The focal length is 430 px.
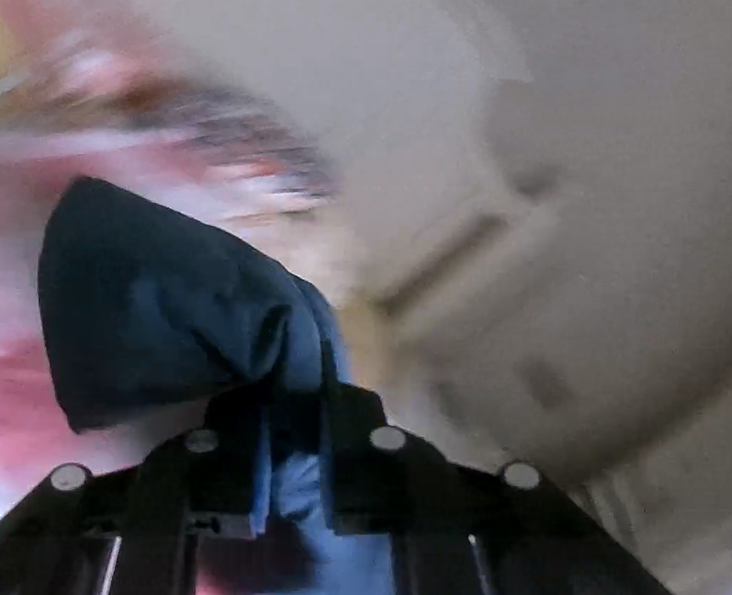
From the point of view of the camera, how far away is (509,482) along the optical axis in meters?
0.070

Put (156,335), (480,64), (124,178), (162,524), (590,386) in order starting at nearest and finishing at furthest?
(162,524)
(156,335)
(124,178)
(480,64)
(590,386)

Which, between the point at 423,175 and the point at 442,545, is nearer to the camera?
the point at 442,545

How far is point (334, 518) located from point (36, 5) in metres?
0.992

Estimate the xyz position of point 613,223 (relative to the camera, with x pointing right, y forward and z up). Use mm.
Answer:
(609, 917, 158)

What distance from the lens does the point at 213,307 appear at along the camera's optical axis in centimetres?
9.4

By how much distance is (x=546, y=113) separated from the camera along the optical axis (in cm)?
86.2

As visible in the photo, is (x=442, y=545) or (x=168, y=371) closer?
(x=442, y=545)

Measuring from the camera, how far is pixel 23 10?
0.478 metres

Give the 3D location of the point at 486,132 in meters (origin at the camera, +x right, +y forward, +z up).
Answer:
(0.280, 0.895, 0.356)

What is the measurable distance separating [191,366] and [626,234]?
1.084 m

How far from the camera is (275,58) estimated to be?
88.8 centimetres

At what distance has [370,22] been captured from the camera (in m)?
0.838

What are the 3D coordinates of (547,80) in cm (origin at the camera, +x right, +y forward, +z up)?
(43.4, 83.5, 46.9)

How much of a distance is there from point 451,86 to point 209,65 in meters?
0.591

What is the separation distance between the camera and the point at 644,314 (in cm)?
97.1

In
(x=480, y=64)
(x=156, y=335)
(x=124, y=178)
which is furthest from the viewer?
(x=480, y=64)

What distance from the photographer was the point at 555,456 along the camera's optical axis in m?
1.153

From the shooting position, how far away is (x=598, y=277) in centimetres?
96.5

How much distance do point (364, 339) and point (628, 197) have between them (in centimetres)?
71.3

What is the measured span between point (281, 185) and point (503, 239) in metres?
0.528

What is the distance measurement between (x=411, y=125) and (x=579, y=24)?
496 millimetres

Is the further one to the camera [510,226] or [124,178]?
[510,226]
